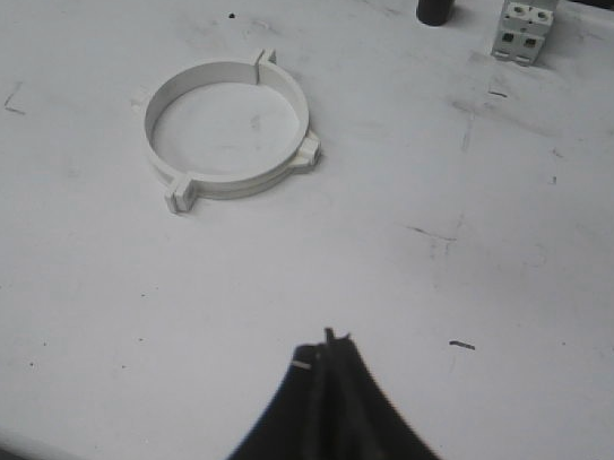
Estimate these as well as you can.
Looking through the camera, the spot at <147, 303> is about thirty-five centimetres away.
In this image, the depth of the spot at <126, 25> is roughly forty-eight centimetres.
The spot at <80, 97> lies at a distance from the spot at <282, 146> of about sixteen centimetres.
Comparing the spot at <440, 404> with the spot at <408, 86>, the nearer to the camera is the spot at <440, 404>.
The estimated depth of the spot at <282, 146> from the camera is forty-two centimetres.
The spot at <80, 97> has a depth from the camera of forty-four centimetres.
